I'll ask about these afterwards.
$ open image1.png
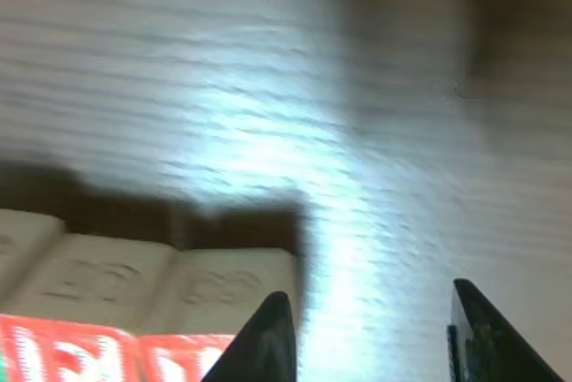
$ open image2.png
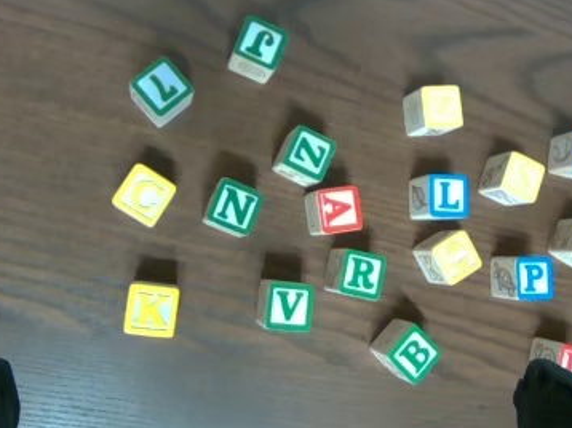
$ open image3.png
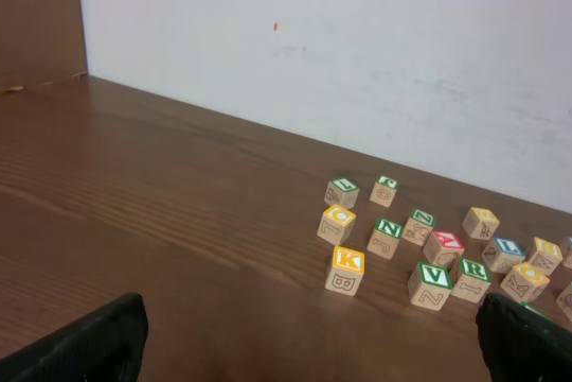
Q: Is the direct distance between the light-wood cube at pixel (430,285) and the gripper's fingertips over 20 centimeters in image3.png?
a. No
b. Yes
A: b
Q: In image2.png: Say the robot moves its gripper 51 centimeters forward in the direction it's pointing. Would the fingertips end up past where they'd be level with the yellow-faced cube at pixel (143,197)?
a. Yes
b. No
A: a
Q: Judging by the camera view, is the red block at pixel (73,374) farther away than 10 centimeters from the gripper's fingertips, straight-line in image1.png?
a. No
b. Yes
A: a
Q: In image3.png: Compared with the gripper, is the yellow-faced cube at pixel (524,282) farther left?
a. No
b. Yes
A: a
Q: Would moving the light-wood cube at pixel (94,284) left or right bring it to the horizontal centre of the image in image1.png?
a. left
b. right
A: b
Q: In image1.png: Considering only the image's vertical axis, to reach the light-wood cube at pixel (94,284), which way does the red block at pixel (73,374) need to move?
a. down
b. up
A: b
